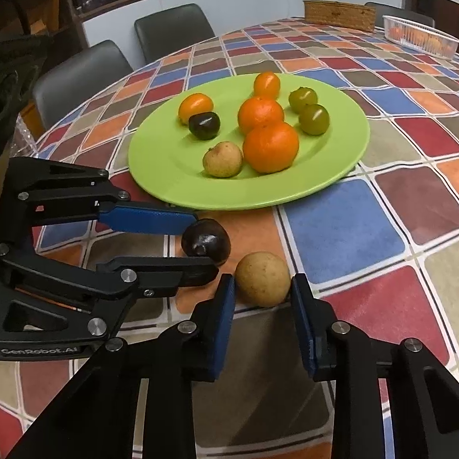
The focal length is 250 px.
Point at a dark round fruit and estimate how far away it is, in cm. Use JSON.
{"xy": [206, 241], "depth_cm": 13.1}
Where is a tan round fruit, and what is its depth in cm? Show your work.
Location: (262, 279)
Opposite edges: (256, 251), (271, 307)
Size in pixels = √((271 - 256)² + (307 - 251)²) = 58 px
Real size ≈ 2.8 cm
Distance = focal length · real size / size in pixels = 250 · 2.8 / 58 = 12.1 cm
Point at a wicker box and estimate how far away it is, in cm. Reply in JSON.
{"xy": [339, 16], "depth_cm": 62.3}
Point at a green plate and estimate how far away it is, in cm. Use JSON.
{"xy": [163, 178], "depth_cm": 17.0}
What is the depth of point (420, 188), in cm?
16.8
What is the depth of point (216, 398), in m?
0.10
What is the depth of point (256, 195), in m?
0.15
